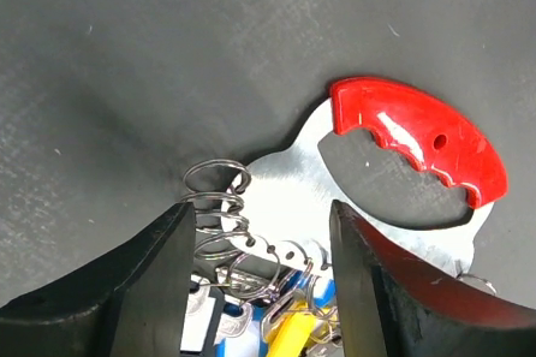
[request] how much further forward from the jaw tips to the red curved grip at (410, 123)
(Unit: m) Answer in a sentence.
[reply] The approach depth from the fingertips to the red curved grip at (410, 123) is about 0.048 m.
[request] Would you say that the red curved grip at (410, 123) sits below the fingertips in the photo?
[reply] No.
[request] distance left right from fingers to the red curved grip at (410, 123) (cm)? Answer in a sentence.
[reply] Measured sideways from the fingers, the position of the red curved grip at (410, 123) is 5.9 cm right.
